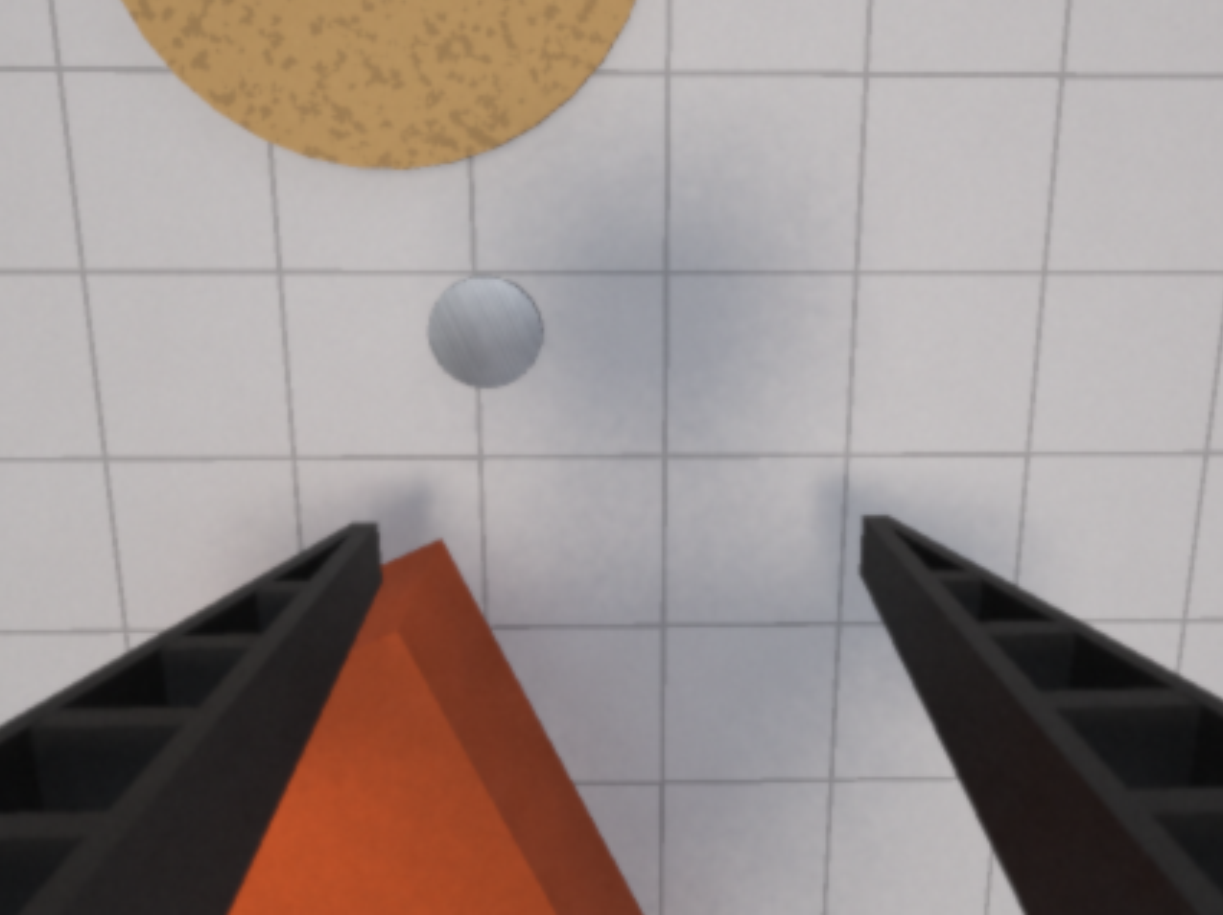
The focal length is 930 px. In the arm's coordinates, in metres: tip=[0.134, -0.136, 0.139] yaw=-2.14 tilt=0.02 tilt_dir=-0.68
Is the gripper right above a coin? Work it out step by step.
Coin: at (484, 332)
Spot straight below the gripper: (620, 464)
Error right in the picture ≈ -0.024 m
Error up in the picture ≈ 0.026 m
Picture right, in the arm's axes = (cos(yaw), sin(yaw)) = (cos(-2.14), sin(-2.14)) = (-0.539, -0.842)
Picture up, in the arm's axes = (-sin(yaw), cos(yaw)) = (0.842, -0.539)
Move = error right × picture right + error up × picture up = -0.024 × (-0.539, -0.842) + 0.026 × (0.842, -0.539) = (0.035, 0.006) m
New position = tip + move = (0.134, -0.136) + (0.035, 0.006) = (0.169, -0.130) m
Distance to move = √(0.035² + 0.006²) = 0.036 m
Lined up (within 0.02 m)? 0.036 ≥ 0.02, so no
